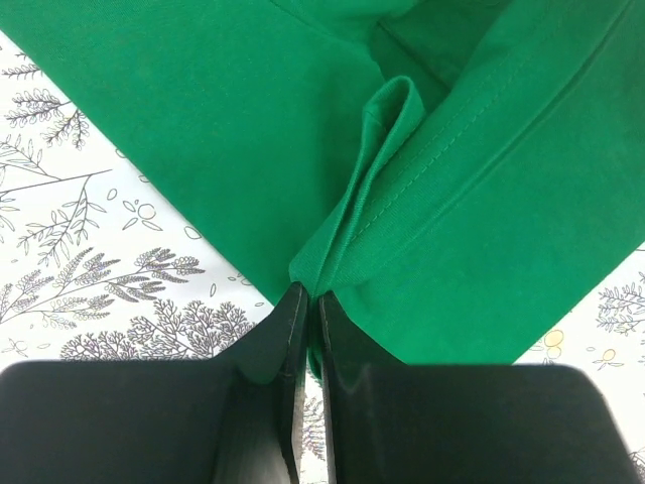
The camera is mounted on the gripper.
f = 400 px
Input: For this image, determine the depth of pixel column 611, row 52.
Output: about 17.4 cm
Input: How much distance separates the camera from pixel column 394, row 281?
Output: about 19.6 cm
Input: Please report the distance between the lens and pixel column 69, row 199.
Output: about 18.8 cm
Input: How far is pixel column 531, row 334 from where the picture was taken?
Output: about 21.8 cm
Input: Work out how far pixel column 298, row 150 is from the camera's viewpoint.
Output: about 18.5 cm
